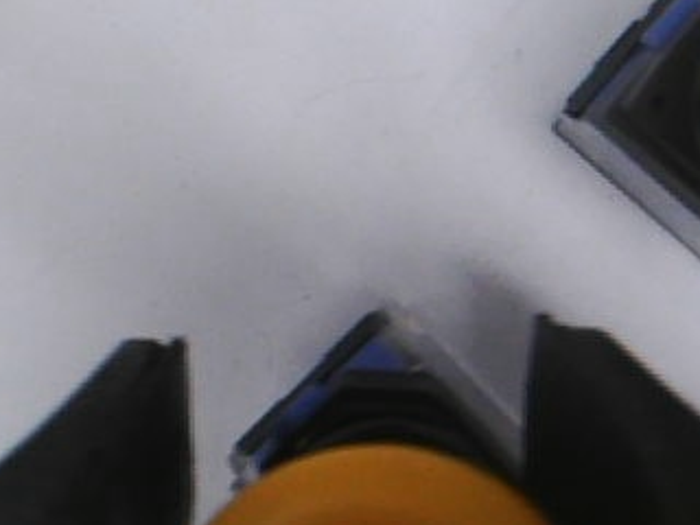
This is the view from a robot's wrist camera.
[request] Find the distance between pixel (x=537, y=25) and the camera. [millimeters] Leave out the unit.
[reply] 161
[request] Estimate depth: pixel (x=473, y=40). [millimeters] Leave out the unit.
[reply] 161
[request] Report the depth value at pixel (x=246, y=458). [millimeters] Leave out the unit.
[reply] 162
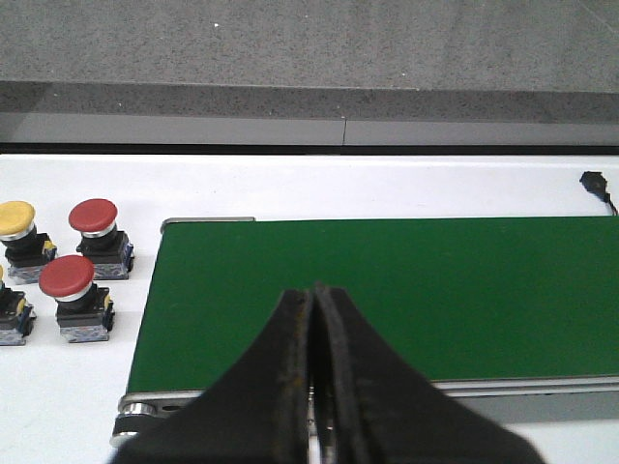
[request] Find the distance between pixel (x=338, y=87) and the camera. [millimeters] Leave out the unit.
[reply] 526
[request] Estimate depth: pixel (x=101, y=407). [millimeters] Leave out the unit.
[reply] 359
[request] Report the depth value at pixel (x=516, y=16). [millimeters] Leave out the unit.
[reply] 694
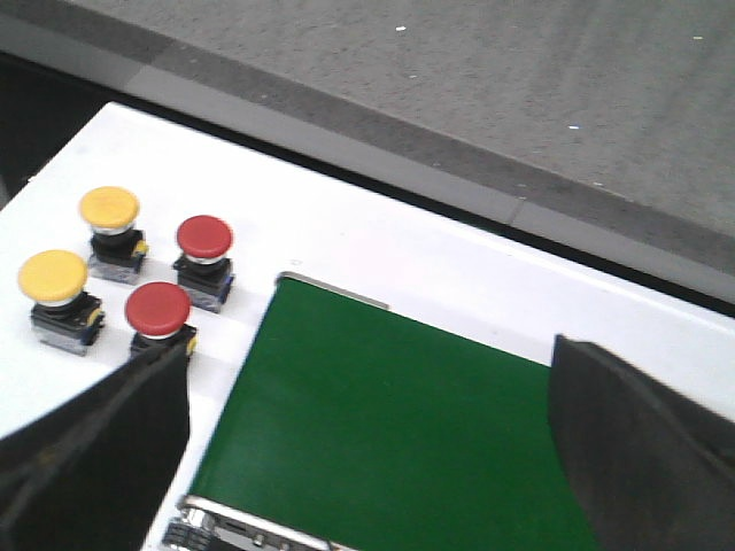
[request] Find the distance between pixel (x=348, y=220) and the camera. [millimeters] Leave out the unit.
[reply] 530
[request] Estimate depth: pixel (x=288, y=299). [millimeters] Leave out the unit.
[reply] 379
[request] Report the depth value at pixel (x=116, y=62). [millimeters] Leave out the unit.
[reply] 535
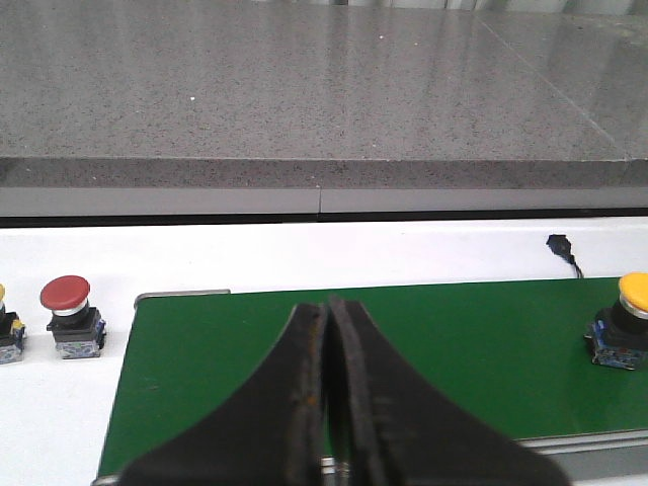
[request] Find the distance between pixel (x=226, y=226) and the camera. [millimeters] Leave out the unit.
[reply] 613
[request] Estimate depth: pixel (x=170, y=122). [millimeters] Leave out the unit.
[reply] 610
[request] Report the depth value at pixel (x=395, y=230). [millimeters] Leave out the unit.
[reply] 626
